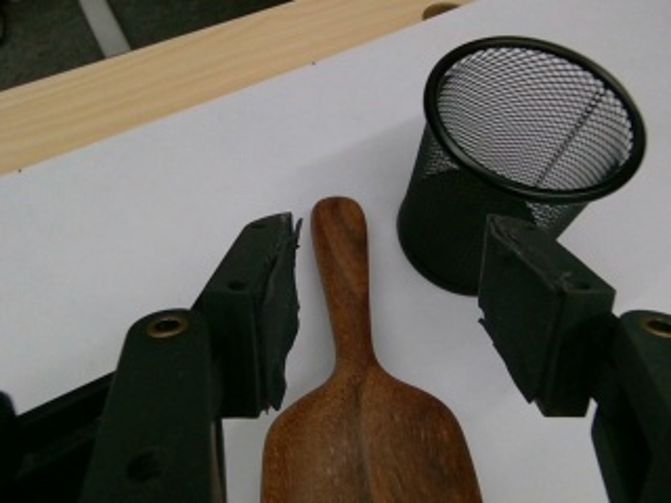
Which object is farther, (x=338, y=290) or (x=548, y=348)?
(x=338, y=290)

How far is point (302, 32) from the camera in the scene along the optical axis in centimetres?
37.6

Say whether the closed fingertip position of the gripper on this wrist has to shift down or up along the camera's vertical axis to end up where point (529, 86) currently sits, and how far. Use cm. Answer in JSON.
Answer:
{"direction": "up", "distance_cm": 8.1}

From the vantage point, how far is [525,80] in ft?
0.69

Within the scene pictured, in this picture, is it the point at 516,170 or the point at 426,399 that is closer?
the point at 426,399

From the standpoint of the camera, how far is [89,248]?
255 millimetres

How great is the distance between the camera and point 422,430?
0.17 metres

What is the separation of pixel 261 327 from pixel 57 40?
58.35 inches

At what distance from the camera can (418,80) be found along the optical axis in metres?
0.32

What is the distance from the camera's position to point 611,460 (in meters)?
0.07

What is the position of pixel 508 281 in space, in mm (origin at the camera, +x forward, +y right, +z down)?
(91, 36, 6)

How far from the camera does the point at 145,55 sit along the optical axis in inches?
14.04

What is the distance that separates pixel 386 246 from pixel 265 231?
0.542 feet

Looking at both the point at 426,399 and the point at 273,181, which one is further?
the point at 273,181

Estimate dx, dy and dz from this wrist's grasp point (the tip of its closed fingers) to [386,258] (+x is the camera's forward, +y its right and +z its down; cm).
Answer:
(14.5, 1.3, 0.2)

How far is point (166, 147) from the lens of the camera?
290 mm

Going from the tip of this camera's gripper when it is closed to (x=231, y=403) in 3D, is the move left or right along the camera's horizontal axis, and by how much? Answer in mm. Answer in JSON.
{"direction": "left", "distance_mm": 35}

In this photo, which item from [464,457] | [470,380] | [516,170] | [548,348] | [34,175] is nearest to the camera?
[548,348]

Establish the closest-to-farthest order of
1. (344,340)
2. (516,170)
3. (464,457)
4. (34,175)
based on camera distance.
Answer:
(464,457)
(344,340)
(516,170)
(34,175)

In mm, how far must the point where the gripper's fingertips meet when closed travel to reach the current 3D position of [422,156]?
105

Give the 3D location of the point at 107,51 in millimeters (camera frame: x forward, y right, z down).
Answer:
(1196, -582, -515)

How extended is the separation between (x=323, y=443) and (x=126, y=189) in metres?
0.19

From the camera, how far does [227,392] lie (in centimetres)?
8.3

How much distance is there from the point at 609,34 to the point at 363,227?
290mm

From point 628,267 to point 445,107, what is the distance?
149 millimetres

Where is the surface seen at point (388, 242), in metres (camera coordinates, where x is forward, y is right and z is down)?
(0.261, 0.031, -0.005)
